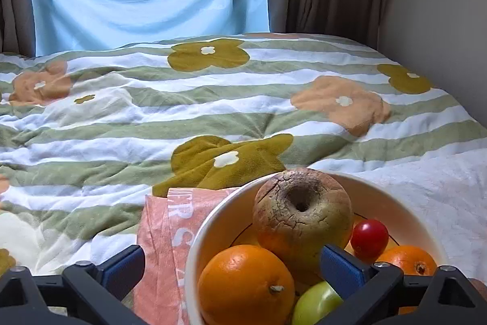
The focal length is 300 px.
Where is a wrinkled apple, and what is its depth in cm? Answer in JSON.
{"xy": [303, 214], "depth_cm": 18.9}
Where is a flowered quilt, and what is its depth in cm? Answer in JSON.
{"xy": [117, 125], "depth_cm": 68.5}
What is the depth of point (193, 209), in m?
0.260
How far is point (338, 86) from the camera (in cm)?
81.6
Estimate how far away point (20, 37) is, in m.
1.001
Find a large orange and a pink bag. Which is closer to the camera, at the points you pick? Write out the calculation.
Large orange: pixel (246, 287), depth ≈ 15.9 cm
Pink bag: pixel (166, 234), depth ≈ 23.8 cm
Compare the depths: 15.9 < 23.8
Closer: large orange
